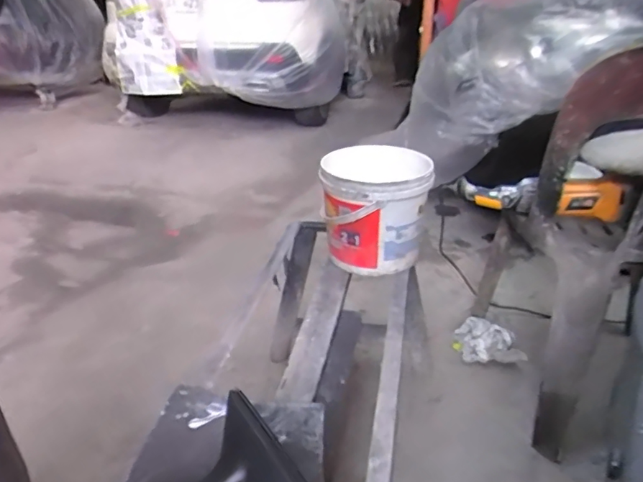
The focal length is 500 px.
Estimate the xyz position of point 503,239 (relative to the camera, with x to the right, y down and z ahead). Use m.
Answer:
(0.433, -0.003, 1.199)

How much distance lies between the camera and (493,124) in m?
1.474

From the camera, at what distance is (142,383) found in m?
1.271

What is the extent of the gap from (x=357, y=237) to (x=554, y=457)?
56.4 centimetres

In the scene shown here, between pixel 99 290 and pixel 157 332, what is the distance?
1.163ft

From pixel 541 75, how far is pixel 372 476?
1258mm

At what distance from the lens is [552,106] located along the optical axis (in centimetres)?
129.1

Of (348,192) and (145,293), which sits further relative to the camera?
(145,293)

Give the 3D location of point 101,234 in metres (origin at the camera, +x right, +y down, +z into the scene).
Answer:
(-0.990, -0.031, 2.266)

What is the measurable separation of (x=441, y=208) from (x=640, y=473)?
1722 millimetres

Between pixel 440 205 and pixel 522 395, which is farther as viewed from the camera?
pixel 440 205

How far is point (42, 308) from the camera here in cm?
155.4

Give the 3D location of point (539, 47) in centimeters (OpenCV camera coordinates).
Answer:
(61.5, -54.4, 142.2)

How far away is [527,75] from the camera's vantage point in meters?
1.449

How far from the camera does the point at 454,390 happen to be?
3.722ft

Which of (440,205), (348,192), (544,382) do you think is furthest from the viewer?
(440,205)

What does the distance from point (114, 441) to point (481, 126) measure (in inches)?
49.92

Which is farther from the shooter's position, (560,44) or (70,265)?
(70,265)

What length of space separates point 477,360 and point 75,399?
3.192 ft

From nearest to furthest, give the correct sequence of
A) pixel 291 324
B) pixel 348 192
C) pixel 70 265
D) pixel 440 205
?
pixel 348 192 → pixel 291 324 → pixel 70 265 → pixel 440 205

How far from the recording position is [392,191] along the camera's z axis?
2.661 feet

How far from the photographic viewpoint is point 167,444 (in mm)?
572

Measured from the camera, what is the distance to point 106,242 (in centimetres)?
213.7
